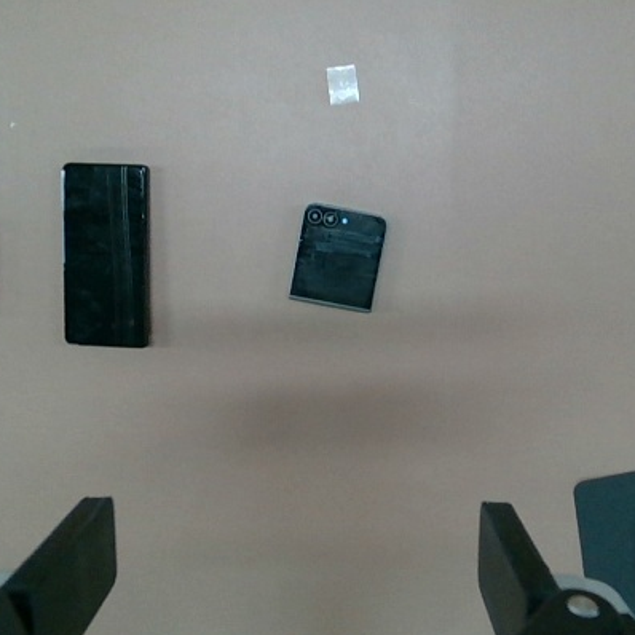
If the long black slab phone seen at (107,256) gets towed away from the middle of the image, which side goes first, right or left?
Left

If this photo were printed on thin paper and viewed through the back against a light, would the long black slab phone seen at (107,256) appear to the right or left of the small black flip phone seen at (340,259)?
Right

